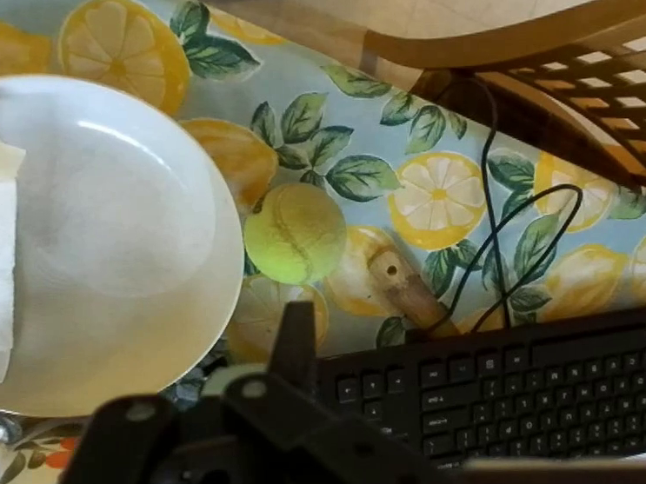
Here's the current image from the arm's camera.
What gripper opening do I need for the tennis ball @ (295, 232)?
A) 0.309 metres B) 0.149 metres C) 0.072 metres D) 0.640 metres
C

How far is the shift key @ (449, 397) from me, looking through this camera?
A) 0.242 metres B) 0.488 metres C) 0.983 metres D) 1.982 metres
B

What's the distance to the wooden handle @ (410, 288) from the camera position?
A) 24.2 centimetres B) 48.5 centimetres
B

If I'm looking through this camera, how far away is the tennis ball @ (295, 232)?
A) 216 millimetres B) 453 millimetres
B

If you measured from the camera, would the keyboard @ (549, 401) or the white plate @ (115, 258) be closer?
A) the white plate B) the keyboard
A

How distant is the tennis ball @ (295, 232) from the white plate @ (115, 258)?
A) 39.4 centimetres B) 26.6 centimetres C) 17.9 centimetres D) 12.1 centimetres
D

